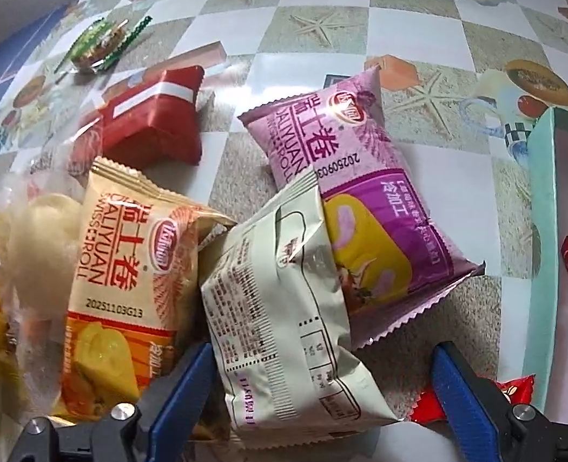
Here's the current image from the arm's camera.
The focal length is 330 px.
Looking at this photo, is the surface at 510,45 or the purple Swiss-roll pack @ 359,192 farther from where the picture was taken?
The surface at 510,45.

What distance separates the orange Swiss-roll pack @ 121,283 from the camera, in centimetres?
Roughly 10.2 cm.

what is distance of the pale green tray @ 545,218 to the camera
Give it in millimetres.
Roughly 101 mm.

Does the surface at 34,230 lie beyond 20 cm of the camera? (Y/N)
N.

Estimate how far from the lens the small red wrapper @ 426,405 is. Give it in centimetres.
Roughly 10.2 cm.

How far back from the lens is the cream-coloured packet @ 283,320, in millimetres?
Roughly 90 mm.

